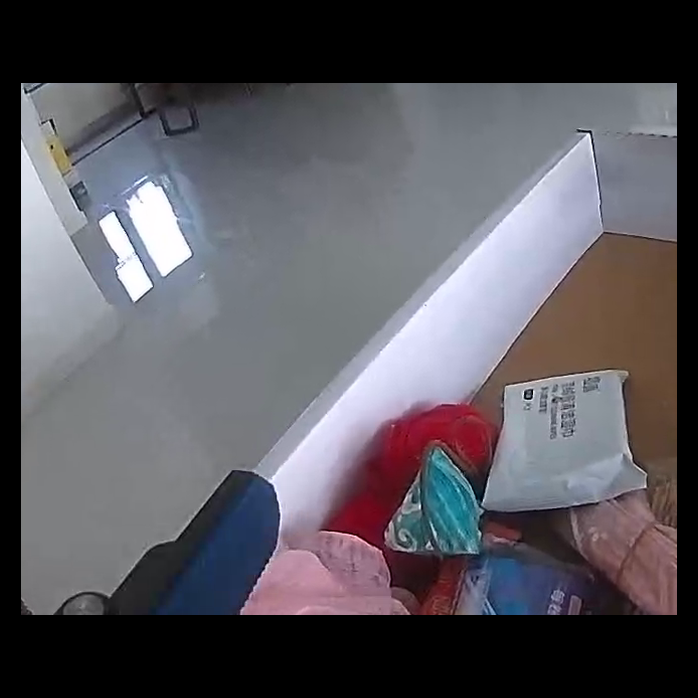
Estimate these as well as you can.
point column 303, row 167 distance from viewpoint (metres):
2.43
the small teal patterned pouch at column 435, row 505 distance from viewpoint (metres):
0.27
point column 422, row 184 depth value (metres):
1.96
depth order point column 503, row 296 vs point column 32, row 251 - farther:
point column 32, row 251
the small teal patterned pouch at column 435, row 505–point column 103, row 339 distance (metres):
1.79
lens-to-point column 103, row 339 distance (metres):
1.86
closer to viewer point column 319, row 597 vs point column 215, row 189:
point column 319, row 597
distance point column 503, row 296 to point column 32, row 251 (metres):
1.60
